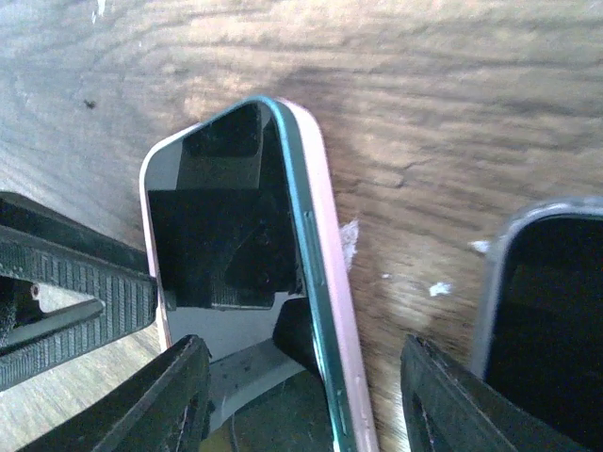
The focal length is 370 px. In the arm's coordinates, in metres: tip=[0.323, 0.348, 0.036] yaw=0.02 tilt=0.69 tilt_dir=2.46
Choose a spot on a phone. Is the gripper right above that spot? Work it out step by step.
Phone: pixel (246, 254)
Where the gripper would land: (310, 355)
Error right in the image ≈ -0.023 m
Error up in the image ≈ 0.026 m
Image right, in the arm's axes = (cos(yaw), sin(yaw)) = (cos(0.02), sin(0.02)) = (1.000, 0.020)
Image up, in the arm's axes = (-sin(yaw), cos(yaw)) = (-0.020, 1.000)
Move = error right × image right + error up × image up = -0.023 × (1.000, 0.020) + 0.026 × (-0.020, 1.000) = (-0.024, 0.026) m
Target = tip + move = (0.323, 0.348) + (-0.024, 0.026) = (0.299, 0.374) m
Distance to move = √((-0.024)² + 0.026²) = 0.035 m
Lined up (within 0.02 m)? 0.035 ≥ 0.02, so no
